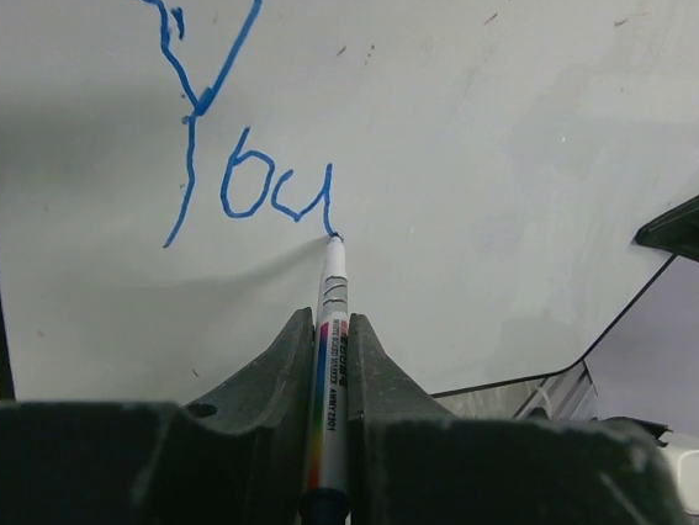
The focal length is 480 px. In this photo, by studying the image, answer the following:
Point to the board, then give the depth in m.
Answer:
(492, 139), 0.205 m

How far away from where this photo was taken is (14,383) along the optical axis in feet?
0.621

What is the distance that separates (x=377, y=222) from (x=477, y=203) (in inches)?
2.06

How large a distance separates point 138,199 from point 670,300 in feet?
2.354

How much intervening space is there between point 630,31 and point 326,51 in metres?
0.133

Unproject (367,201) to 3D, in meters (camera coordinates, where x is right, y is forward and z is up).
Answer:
(0.008, 0.201, 0.025)

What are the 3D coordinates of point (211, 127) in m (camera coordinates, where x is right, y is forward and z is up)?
(-0.044, 0.155, 0.043)

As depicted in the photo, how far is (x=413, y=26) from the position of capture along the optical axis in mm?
159

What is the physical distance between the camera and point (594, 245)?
295mm

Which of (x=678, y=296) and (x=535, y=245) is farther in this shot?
(x=678, y=296)

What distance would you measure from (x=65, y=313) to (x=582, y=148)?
0.773 feet

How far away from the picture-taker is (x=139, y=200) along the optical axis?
0.530ft

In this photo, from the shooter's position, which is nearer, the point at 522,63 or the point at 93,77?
the point at 93,77

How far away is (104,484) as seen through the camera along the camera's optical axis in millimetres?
32

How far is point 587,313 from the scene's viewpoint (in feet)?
1.159

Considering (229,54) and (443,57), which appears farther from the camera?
(443,57)

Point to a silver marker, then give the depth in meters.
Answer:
(331,337), 0.129 meters

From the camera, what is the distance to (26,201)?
0.483 feet

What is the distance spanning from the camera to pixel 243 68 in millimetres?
147
